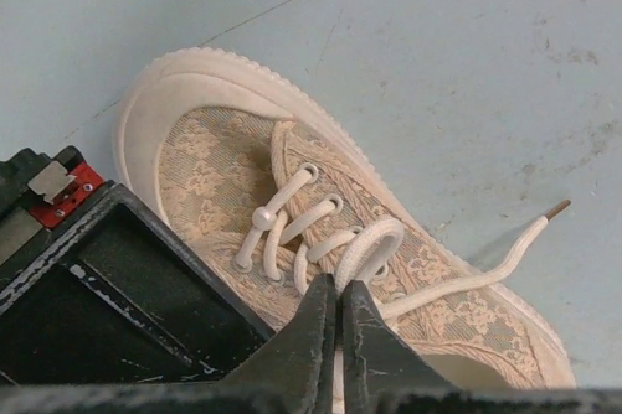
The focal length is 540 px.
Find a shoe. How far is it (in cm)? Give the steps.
Pixel: (238, 159)
Endpoints: (116, 129), (545, 321)
Size in the image = √((545 - 116)² + (321 - 129)²) = 470 px
True size ≈ 21.7 cm
Depth = focal length · true size / size in the image = 540 · 21.7 / 470 = 24.9 cm
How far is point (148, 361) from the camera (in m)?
0.148
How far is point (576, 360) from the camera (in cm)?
27.3
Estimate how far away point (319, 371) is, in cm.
8.5
